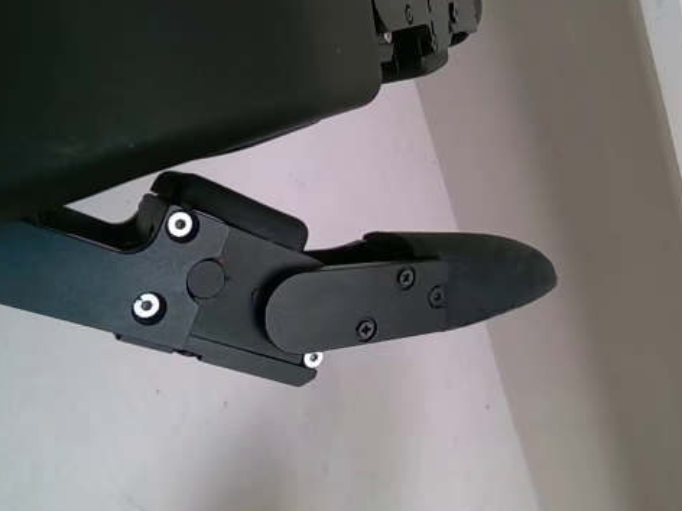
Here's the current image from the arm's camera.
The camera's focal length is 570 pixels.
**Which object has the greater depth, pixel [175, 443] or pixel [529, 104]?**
pixel [529, 104]

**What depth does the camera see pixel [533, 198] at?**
53.4 cm

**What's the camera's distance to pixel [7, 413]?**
17.4 cm

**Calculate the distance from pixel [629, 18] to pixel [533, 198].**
17.1 cm

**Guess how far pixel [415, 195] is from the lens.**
50.8 cm

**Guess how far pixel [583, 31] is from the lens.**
46.7 cm

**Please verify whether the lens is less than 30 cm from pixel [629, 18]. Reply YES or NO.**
NO

